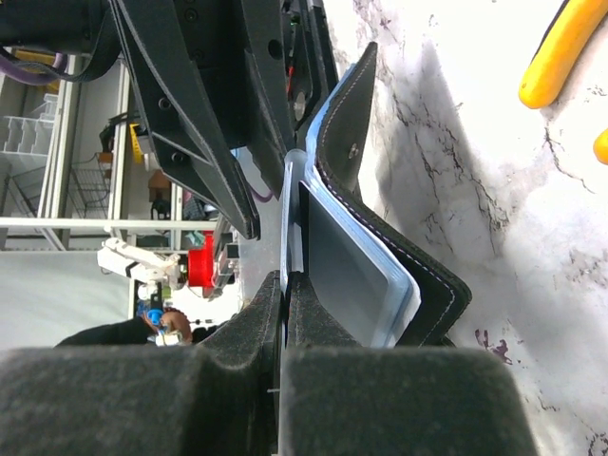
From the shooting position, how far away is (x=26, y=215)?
6.788ft

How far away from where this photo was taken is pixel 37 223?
1.831 metres

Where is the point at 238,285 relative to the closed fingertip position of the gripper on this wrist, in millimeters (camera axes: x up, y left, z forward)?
(-97, 140, 647)

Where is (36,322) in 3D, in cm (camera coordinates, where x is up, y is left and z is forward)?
(-56.7, 167.2, 227.3)

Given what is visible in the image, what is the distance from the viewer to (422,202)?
0.716 feet

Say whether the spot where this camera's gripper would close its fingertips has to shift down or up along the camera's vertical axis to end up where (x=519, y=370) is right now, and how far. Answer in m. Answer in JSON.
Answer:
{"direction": "down", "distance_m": 0.039}

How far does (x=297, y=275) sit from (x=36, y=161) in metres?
2.440

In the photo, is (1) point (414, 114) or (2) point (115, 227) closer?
(1) point (414, 114)

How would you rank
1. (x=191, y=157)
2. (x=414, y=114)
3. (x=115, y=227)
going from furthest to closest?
(x=115, y=227), (x=414, y=114), (x=191, y=157)

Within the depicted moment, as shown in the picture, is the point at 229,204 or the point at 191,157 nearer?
the point at 229,204

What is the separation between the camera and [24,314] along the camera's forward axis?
2262mm

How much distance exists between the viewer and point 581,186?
0.131m

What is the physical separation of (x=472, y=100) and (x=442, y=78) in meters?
0.030

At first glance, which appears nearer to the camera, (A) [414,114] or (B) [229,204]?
(B) [229,204]

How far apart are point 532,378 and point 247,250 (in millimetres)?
610

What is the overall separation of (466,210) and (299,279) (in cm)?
10.2

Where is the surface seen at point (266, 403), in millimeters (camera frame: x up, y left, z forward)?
(-27, 6, 59)

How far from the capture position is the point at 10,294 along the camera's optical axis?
7.445 feet

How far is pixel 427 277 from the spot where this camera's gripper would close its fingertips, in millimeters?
57

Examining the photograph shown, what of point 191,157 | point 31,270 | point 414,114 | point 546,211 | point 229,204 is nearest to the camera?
point 546,211

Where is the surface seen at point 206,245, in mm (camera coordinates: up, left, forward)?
(-42, 288, 1068)

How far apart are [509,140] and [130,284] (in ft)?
9.011

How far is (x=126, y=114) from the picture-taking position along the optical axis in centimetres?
220.9

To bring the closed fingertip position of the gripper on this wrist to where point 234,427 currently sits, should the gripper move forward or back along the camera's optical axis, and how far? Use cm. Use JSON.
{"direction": "back", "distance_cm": 9.6}

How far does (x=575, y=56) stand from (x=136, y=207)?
2426 millimetres

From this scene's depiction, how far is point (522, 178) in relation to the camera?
154 mm

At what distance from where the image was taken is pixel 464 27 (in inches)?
7.30
